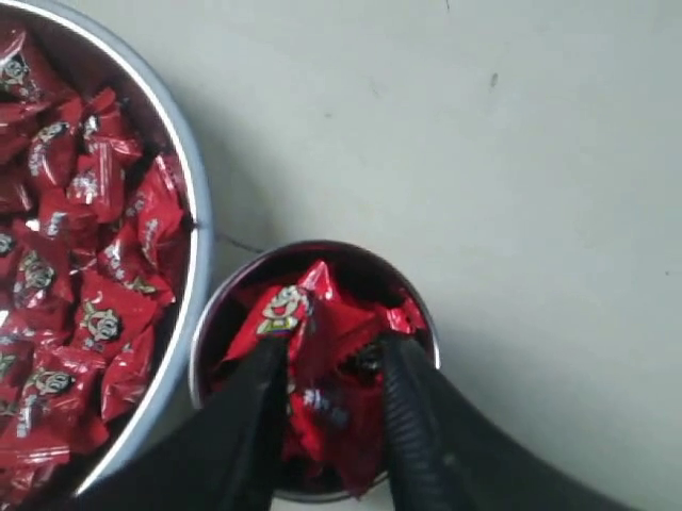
[request] After going 20 cm forward, am I still short of the red candy seen at (112, 314)? Return a boolean.
[reply] false
[request] How far is the steel bowl seen at (88, 55) displaced sideways from the gripper fingers?
[reply] left: 10.1 cm
[request] How far apart sideways are the gripper tips and the red candy seen at (112, 314), and in what direction?
[reply] left: 8.2 cm
[request] In the tool frame, where vertically is the steel bowl seen at (88, 55) compared with the gripper's line of pointing?
[reply] up: 6.4 cm
